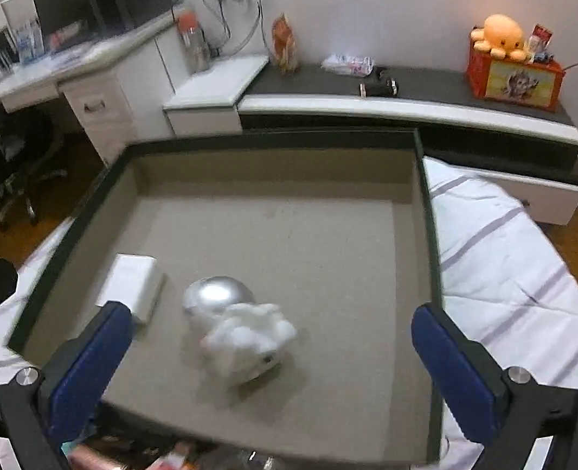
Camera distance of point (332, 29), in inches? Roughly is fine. Around 43 inches.
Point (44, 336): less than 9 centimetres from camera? nope
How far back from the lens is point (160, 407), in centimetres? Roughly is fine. The camera is 19 centimetres from point (160, 407).
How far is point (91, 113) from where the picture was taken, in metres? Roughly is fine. 1.00 metres.
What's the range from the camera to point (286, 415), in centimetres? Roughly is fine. I'd estimate 18 centimetres.
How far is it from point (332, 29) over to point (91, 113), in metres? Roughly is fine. About 0.95 metres.
